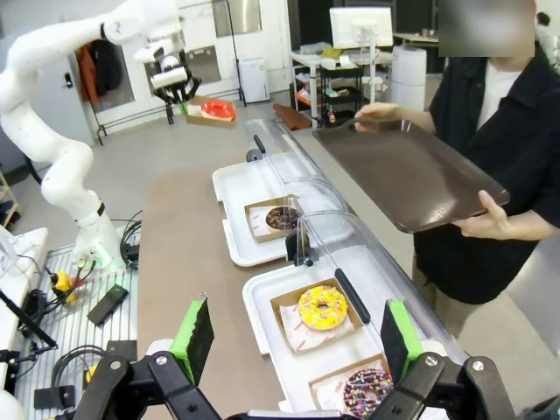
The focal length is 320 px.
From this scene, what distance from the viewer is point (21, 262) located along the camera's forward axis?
88.5cm

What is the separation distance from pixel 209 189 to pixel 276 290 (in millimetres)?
468

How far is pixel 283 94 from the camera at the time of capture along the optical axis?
169.57 inches

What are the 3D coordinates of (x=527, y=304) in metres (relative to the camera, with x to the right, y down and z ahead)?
(1.449, 0.510, 1.423)

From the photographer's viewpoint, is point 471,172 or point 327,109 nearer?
point 471,172

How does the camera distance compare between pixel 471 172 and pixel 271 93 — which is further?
pixel 271 93

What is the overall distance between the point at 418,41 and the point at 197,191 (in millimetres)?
3830

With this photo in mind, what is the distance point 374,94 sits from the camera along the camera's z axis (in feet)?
9.564

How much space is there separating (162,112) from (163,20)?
13.074 feet

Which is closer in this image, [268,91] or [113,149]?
[113,149]

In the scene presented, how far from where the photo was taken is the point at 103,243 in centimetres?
92.6

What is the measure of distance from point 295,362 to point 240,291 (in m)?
0.209

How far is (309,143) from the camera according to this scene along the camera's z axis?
2986mm

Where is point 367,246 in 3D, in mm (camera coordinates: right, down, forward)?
(200, 67, 705)

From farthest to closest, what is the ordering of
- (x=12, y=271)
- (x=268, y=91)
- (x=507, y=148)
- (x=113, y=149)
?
(x=268, y=91) → (x=113, y=149) → (x=12, y=271) → (x=507, y=148)

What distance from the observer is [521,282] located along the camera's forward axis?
1544mm

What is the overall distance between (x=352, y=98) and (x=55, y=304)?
297.2 cm

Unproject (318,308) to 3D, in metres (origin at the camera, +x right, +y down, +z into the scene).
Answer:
(0.073, 0.173, 0.587)

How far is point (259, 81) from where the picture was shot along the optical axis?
13.076 feet

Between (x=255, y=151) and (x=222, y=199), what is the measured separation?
0.744 feet

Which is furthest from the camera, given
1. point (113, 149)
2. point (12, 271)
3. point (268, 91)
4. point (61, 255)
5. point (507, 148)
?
point (268, 91)

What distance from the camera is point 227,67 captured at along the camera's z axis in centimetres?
396.8

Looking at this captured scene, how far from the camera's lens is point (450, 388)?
0.269 ft
